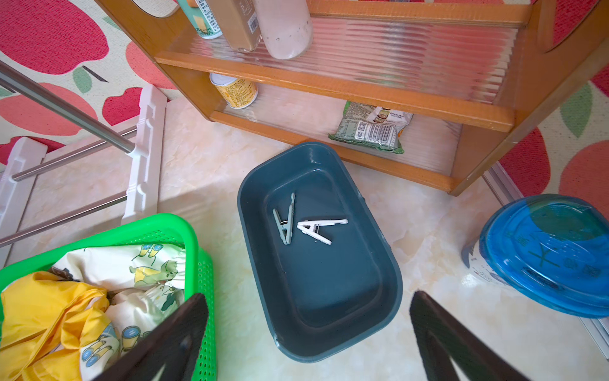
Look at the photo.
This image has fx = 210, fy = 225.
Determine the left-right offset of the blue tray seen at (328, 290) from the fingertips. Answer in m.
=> Right: 0.031 m.
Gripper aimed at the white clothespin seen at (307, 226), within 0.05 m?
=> No.
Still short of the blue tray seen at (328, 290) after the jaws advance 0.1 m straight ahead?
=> Yes.
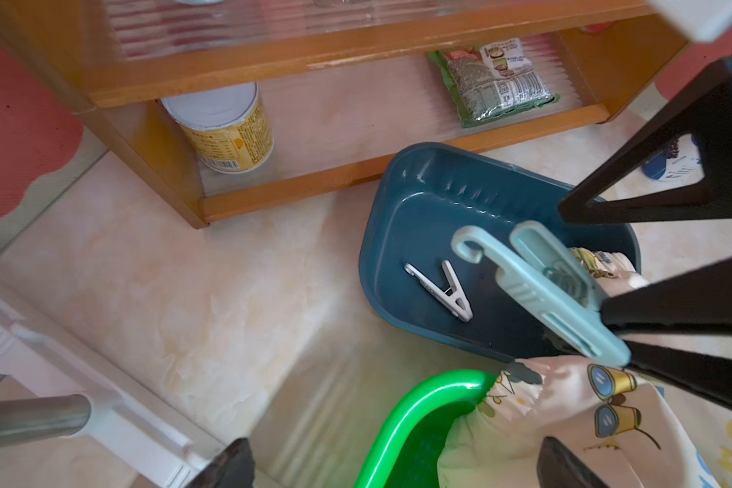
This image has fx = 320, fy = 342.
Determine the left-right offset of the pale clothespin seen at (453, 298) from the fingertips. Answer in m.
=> Right: 0.055 m.
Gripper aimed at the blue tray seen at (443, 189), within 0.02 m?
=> No.
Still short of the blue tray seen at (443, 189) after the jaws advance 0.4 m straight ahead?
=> No.
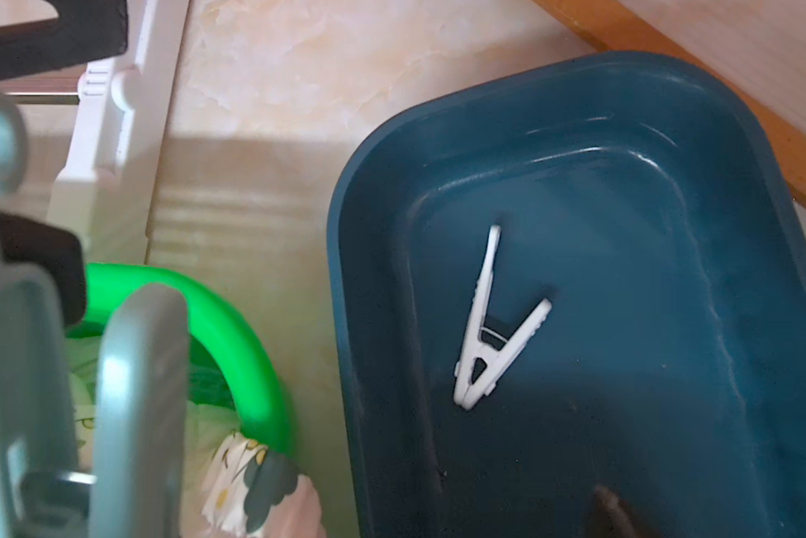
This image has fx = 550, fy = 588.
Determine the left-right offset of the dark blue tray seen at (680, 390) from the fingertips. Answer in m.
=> Right: 0.130 m.
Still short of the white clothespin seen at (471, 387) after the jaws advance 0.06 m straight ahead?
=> Yes.
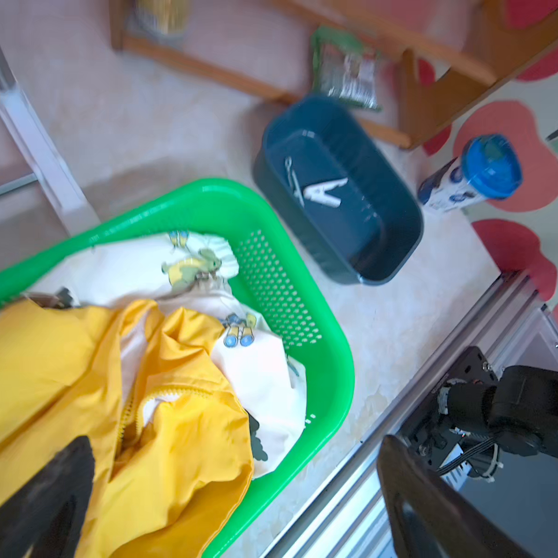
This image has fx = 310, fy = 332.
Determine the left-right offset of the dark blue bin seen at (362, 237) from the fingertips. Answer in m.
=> Right: 0.192 m.
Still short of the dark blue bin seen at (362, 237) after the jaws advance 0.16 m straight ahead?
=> Yes.
